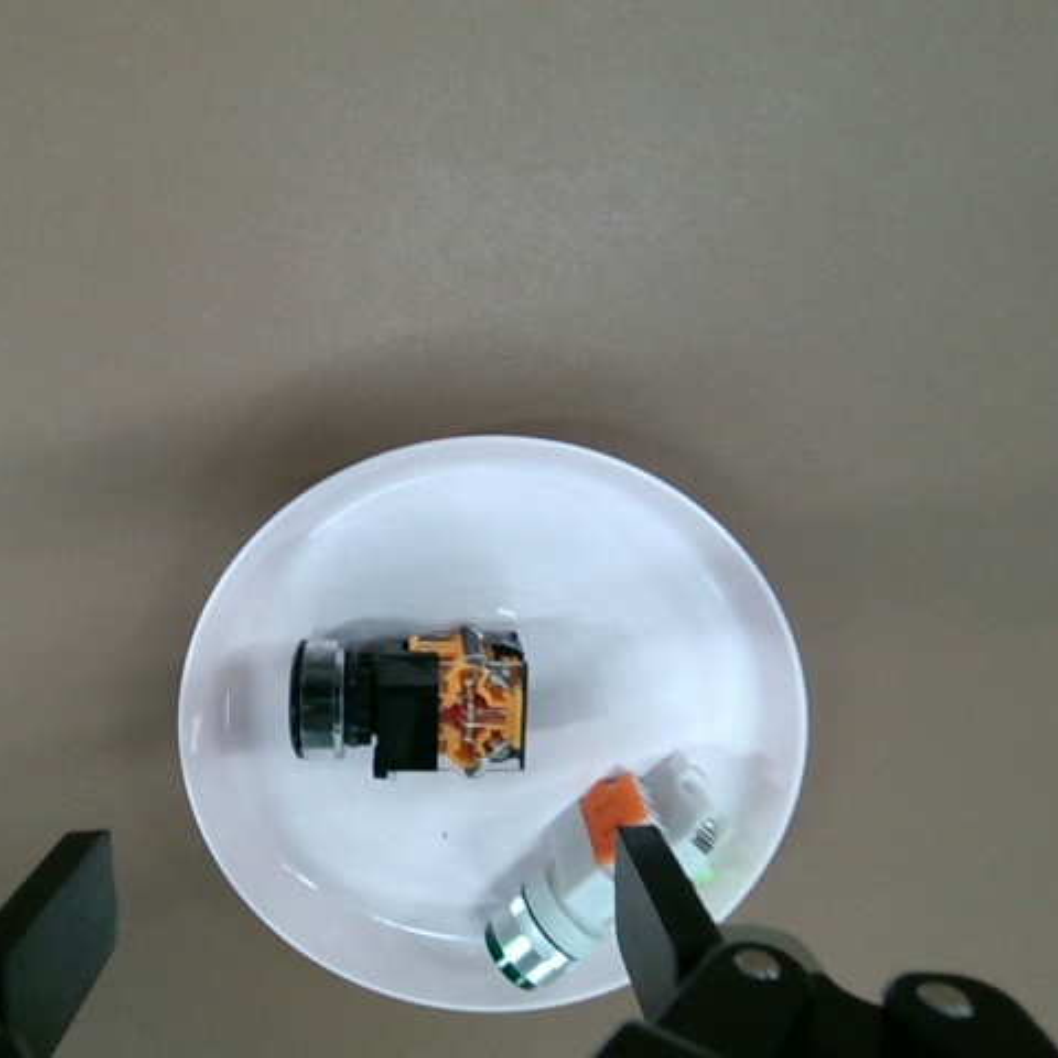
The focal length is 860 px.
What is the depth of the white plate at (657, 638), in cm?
26.0
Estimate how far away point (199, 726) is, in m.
0.259
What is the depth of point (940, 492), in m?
0.249
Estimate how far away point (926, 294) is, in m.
0.237
